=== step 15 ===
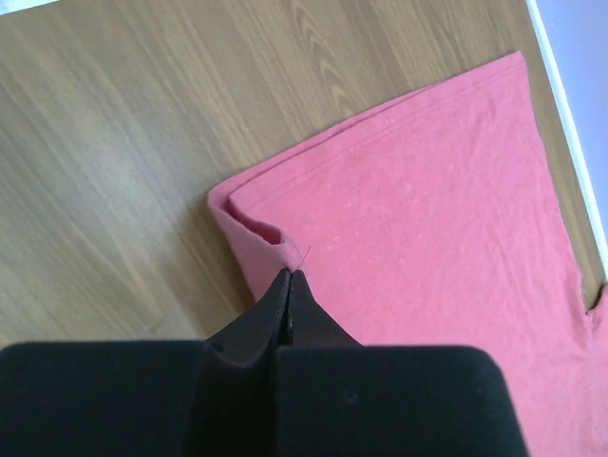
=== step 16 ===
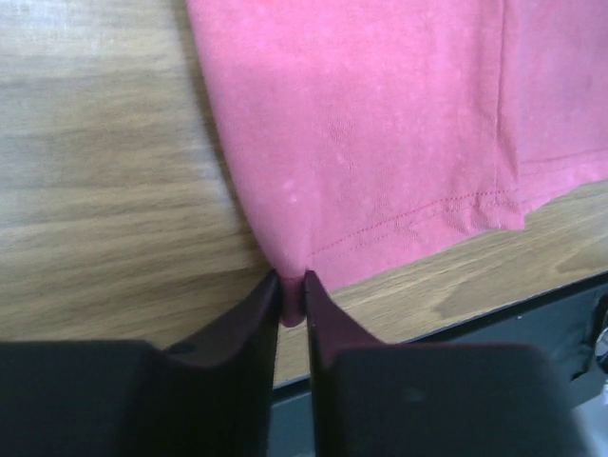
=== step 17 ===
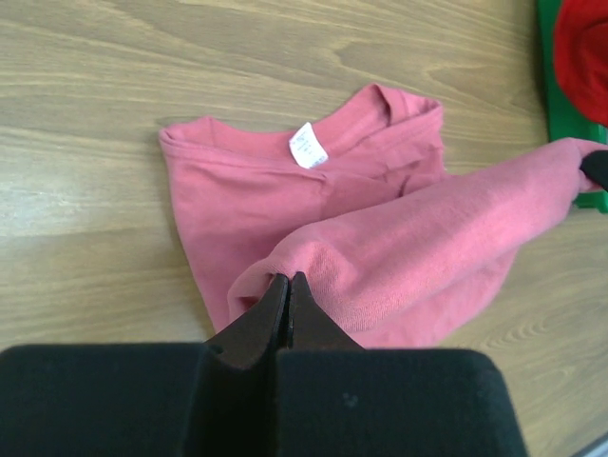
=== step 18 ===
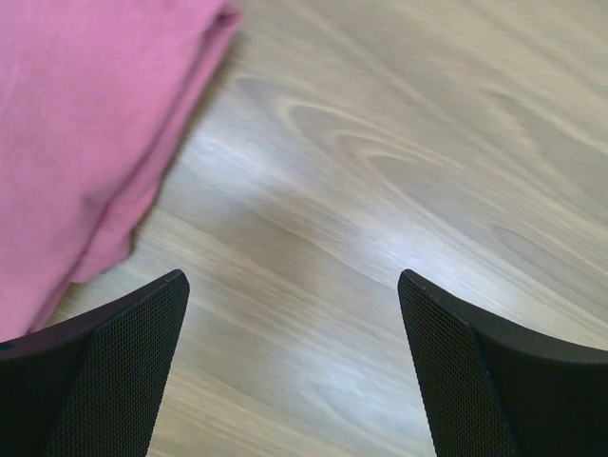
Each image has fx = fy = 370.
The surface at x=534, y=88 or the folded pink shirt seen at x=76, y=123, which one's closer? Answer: The folded pink shirt seen at x=76, y=123 sits closer.
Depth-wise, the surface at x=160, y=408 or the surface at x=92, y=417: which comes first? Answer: The closer one is the surface at x=92, y=417.
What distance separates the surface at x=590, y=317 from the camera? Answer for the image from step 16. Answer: Around 293 millimetres.
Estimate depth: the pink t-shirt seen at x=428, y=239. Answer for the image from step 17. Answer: About 175 millimetres from the camera.
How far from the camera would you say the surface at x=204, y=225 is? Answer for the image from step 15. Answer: About 257 millimetres.
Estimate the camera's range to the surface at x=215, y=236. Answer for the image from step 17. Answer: About 244 millimetres from the camera.
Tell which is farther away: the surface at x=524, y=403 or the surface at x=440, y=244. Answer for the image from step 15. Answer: That's the surface at x=524, y=403.
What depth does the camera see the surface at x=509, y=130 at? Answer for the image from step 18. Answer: 242 millimetres or so.
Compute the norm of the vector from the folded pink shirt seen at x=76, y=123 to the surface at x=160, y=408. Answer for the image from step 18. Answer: ~172 millimetres
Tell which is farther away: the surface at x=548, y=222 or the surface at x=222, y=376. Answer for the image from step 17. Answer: The surface at x=548, y=222 lies farther out.
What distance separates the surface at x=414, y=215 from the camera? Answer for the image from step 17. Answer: Roughly 184 millimetres.
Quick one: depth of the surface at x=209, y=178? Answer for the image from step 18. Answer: Somewhere near 223 millimetres.
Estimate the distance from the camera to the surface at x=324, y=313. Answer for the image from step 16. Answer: Roughly 99 millimetres from the viewpoint.
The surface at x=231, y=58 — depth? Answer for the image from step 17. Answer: The camera is 259 millimetres from the surface at x=231, y=58.
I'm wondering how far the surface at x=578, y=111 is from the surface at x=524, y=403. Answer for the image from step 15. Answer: Approximately 387 millimetres.
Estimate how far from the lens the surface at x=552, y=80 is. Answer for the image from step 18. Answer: 242 millimetres, roughly.
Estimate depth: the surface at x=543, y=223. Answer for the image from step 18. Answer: Roughly 250 millimetres from the viewpoint.
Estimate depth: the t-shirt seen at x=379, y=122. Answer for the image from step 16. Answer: It's about 148 millimetres away.
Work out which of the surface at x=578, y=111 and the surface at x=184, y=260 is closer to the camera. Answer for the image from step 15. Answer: Should be the surface at x=184, y=260.
